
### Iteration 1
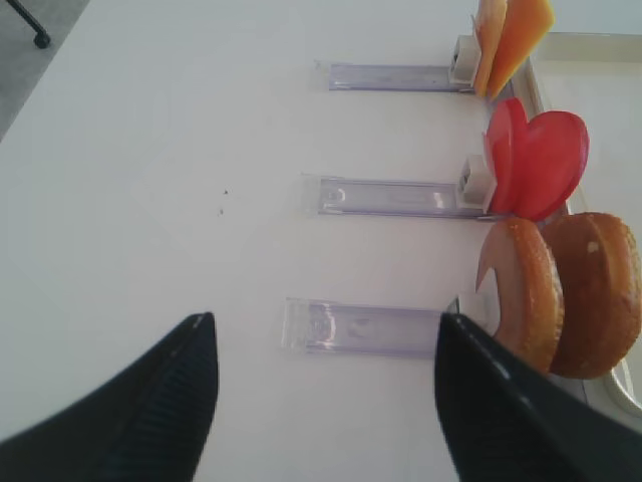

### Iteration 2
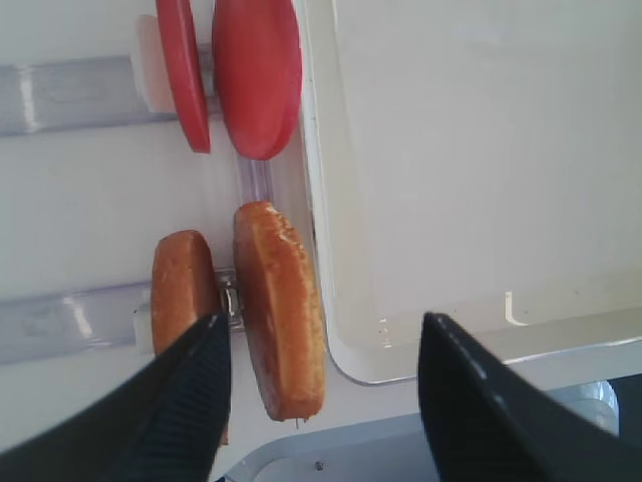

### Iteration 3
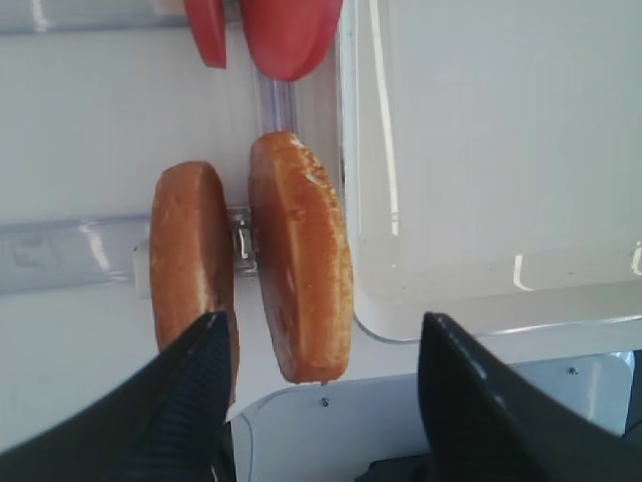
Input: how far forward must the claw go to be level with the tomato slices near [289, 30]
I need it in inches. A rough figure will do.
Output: 3
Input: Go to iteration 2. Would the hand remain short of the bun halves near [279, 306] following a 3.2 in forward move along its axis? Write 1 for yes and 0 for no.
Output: 0
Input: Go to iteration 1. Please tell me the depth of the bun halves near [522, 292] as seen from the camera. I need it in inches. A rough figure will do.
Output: 10
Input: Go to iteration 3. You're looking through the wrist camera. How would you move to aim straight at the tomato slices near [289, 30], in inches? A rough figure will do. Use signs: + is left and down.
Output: (0, -3)
